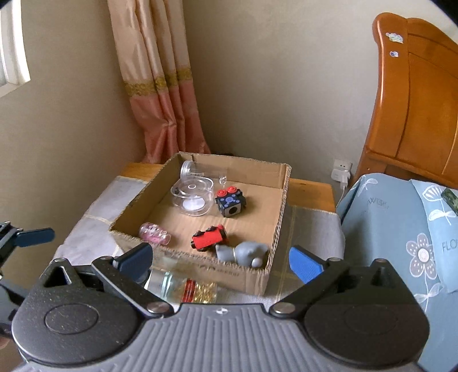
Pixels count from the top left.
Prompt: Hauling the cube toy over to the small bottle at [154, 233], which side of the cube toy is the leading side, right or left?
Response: left

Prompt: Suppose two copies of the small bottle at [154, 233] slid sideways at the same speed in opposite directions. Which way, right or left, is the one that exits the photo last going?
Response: right

